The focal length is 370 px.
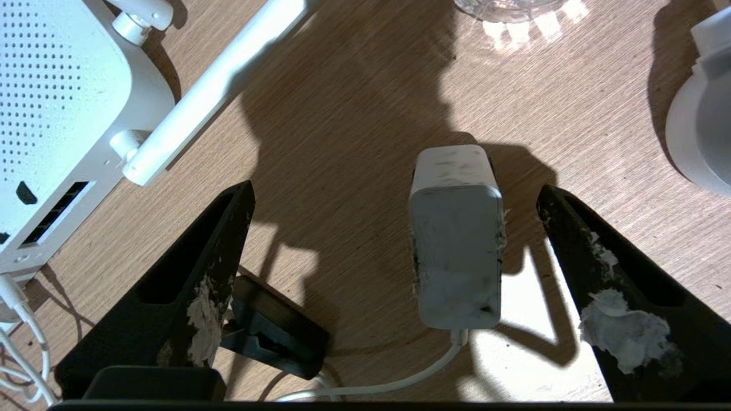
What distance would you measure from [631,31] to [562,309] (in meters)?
0.12

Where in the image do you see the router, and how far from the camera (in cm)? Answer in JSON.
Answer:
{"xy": [57, 115], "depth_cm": 16.2}

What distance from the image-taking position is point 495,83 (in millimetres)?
156

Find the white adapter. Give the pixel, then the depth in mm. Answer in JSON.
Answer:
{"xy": [457, 252], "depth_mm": 116}

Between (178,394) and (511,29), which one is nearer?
(178,394)

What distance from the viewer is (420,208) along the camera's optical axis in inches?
4.41

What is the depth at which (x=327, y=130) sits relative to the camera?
17.3cm

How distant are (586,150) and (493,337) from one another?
0.297 ft

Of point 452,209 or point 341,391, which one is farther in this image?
point 341,391

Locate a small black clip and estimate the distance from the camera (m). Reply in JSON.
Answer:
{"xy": [274, 331], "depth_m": 0.167}

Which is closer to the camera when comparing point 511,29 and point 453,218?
point 453,218

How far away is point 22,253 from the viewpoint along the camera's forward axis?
19.2 cm

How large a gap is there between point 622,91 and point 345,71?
0.377 ft

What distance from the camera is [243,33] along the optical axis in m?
0.15

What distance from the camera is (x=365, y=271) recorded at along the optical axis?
0.580 feet

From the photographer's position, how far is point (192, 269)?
3.54 inches

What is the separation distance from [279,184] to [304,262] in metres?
0.04

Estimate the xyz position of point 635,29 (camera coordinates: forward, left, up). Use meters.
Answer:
(0.144, -0.105, 0.070)

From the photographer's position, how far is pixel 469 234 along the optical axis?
11.3 cm

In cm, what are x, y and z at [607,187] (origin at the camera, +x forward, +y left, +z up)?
(15.3, -10.0, 0.9)
